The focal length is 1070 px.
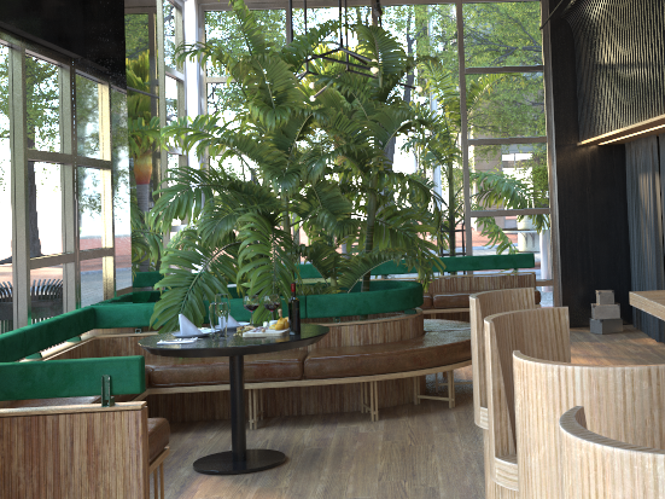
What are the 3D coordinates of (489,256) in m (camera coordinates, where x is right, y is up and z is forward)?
(1.75, -0.08, 11.89)

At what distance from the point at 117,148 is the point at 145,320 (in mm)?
1261

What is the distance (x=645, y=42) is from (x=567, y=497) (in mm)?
7174

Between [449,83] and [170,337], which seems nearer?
[170,337]

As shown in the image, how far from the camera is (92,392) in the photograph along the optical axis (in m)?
5.06

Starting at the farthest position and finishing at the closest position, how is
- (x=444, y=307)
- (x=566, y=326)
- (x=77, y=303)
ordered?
1. (x=444, y=307)
2. (x=77, y=303)
3. (x=566, y=326)

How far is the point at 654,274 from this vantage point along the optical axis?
10229 millimetres

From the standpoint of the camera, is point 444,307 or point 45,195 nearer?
point 45,195

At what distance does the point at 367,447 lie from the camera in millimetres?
6714

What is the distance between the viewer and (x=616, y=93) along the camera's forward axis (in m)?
9.58

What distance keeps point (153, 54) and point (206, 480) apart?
12.9ft

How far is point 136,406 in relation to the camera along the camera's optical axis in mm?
5027

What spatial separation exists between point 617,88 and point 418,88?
2312 millimetres

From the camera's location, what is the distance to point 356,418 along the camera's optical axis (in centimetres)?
762

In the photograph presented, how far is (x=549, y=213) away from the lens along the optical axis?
11948mm

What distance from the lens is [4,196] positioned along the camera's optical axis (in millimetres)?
6834

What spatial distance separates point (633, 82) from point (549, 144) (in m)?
3.14

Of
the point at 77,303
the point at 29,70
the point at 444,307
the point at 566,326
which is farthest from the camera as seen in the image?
the point at 444,307

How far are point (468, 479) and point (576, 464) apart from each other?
4236 mm

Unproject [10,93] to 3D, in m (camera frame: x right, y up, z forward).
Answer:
(-1.99, 0.98, 6.94)

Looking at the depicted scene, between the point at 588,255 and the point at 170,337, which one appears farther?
the point at 588,255

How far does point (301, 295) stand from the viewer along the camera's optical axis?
8217mm

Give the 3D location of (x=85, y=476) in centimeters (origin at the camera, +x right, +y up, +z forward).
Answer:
(-107, -99, 505)
